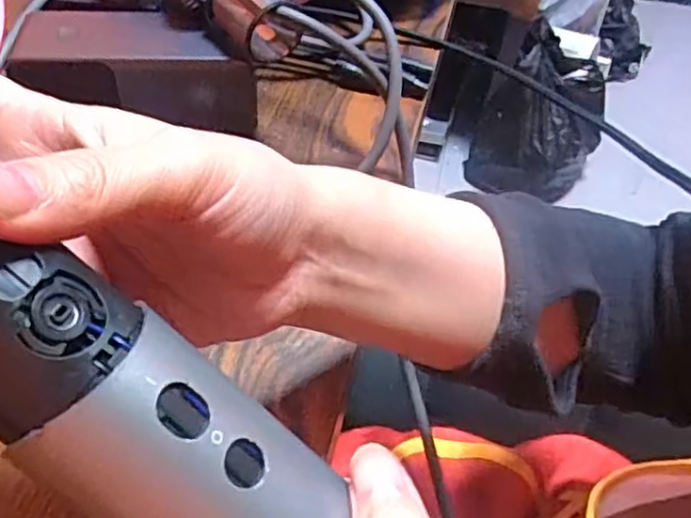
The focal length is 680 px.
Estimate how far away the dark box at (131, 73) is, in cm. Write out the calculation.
Opposite edges: (19, 36), (256, 87)
Actual span ≈ 13.4 cm
Span in the image = √((256 - 19)² + (87 - 36)²) = 242 px
Distance = focal length × actual span / span in the image = 680 × 13.4 / 242 = 37.7 cm
